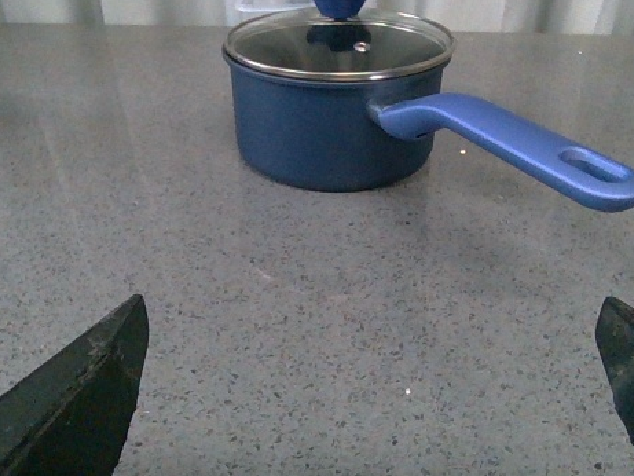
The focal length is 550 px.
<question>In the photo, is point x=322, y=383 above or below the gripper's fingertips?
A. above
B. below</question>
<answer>B</answer>
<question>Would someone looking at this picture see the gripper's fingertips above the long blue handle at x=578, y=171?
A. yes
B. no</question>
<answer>B</answer>
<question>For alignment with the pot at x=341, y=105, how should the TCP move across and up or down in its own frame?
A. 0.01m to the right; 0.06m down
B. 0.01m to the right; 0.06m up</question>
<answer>A</answer>
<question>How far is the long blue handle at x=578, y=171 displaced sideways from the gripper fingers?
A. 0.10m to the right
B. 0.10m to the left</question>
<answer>A</answer>
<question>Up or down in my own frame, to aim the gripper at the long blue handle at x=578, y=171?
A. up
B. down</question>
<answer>B</answer>
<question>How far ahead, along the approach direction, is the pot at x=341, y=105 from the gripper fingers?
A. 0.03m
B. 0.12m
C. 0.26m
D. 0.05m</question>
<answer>C</answer>
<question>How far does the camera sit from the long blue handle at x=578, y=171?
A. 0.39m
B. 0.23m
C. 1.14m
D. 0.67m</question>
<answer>B</answer>
